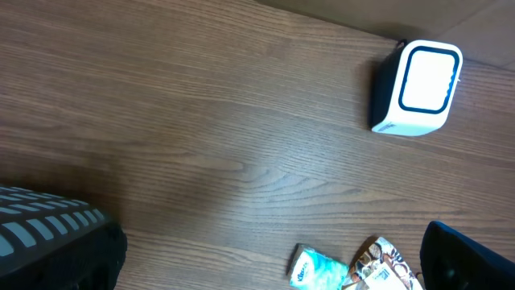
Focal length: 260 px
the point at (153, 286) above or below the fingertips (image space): Below.
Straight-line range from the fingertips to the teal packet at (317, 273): 31 centimeters.
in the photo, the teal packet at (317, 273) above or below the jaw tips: Below.
